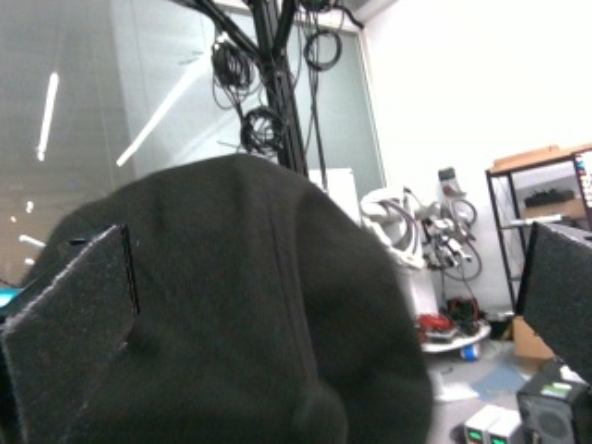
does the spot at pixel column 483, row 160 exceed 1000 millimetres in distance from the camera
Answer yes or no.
yes
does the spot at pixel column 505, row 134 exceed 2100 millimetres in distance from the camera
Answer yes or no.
yes
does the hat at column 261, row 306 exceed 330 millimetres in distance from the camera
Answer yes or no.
no
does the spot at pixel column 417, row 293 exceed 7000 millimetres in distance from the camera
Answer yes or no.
no
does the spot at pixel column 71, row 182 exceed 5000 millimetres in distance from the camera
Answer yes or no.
no
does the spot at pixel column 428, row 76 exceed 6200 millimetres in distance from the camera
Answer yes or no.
no
